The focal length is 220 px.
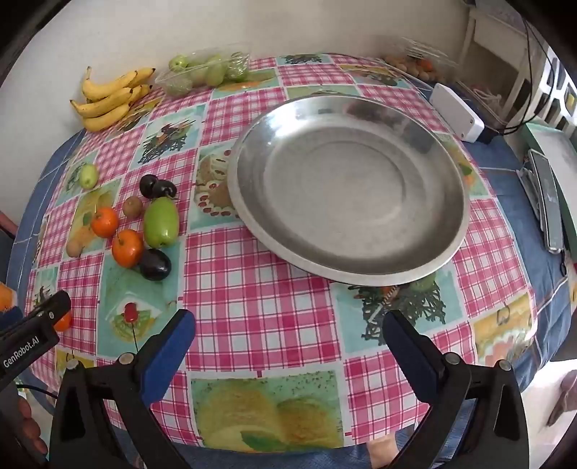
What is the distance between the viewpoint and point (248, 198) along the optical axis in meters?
0.181

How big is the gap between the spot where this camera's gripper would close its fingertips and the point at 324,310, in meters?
0.045

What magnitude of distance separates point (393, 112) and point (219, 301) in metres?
0.285

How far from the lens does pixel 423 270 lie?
135mm

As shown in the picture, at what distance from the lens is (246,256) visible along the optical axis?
185 millimetres

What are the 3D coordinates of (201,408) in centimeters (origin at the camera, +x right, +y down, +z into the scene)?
(-6.9, 12.8, 13.3)

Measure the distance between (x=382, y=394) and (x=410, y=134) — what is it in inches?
10.72

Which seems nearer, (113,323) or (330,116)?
(113,323)

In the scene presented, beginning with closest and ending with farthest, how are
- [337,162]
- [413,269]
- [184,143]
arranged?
1. [413,269]
2. [337,162]
3. [184,143]

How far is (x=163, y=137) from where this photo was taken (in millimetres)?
269

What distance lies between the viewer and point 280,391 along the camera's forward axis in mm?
138

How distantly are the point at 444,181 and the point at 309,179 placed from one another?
148 mm

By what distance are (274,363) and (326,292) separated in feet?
0.222

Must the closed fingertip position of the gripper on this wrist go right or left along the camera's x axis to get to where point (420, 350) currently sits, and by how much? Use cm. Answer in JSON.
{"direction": "right", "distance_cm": 4.6}

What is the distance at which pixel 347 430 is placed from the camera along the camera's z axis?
0.119 meters

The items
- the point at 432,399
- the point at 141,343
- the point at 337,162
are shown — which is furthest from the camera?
the point at 337,162

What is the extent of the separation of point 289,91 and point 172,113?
202mm

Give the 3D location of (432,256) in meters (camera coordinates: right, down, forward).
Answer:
(0.111, 0.006, 0.144)

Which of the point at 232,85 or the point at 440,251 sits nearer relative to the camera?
the point at 440,251

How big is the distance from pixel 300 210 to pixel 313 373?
0.138 metres

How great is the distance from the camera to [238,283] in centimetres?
17.6

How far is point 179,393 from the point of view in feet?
0.454

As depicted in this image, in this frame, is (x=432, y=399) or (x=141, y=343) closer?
(x=432, y=399)

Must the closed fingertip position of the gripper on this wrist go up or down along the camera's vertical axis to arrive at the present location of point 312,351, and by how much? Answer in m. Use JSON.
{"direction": "down", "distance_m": 0.040}

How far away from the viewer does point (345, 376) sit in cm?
14.0

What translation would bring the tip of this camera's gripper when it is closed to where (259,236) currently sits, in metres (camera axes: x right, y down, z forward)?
(-0.021, -0.044, 0.025)

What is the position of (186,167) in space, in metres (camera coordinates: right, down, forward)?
(-0.120, -0.097, 0.234)
